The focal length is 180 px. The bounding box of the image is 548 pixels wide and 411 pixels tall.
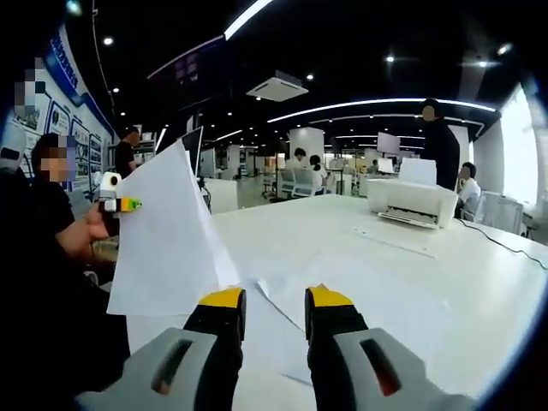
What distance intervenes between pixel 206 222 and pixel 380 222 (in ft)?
1.975

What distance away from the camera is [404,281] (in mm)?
249

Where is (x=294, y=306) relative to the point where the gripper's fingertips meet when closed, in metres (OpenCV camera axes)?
(0.017, 0.084, 0.101)

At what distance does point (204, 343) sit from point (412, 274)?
1.242 feet

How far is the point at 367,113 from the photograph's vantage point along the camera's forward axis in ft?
13.793

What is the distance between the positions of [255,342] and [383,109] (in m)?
5.488

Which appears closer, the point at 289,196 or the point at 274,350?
the point at 274,350

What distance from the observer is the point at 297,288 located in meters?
0.268

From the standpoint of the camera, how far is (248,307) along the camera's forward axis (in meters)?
0.224

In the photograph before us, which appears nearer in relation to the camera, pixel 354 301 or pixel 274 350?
pixel 274 350

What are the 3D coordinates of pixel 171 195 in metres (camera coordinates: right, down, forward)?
(-0.180, -0.022, 0.277)

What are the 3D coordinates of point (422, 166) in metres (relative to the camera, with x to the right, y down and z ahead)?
(0.794, -0.224, 0.710)

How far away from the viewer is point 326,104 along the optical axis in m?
3.905

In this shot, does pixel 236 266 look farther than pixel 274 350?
Yes

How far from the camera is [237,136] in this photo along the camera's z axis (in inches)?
195.43

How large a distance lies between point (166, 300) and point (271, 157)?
506.5 centimetres

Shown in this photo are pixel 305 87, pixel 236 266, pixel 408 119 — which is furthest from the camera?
pixel 408 119

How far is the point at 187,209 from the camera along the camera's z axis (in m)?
0.276

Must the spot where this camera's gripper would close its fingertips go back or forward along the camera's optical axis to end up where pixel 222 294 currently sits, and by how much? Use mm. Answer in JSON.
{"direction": "back", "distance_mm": 37}

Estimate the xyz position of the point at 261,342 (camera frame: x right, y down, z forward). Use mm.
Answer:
(-15, 154, 165)

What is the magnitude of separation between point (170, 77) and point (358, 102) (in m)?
4.082

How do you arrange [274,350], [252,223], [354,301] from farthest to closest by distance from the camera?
1. [252,223]
2. [354,301]
3. [274,350]

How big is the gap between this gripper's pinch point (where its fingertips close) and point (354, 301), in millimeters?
168

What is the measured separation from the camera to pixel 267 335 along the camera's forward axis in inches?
6.93

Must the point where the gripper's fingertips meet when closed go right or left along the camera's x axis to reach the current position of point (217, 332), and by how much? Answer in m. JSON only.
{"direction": "left", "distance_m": 0.034}

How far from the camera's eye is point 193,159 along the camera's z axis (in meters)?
0.741

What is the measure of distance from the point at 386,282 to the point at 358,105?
5.091m
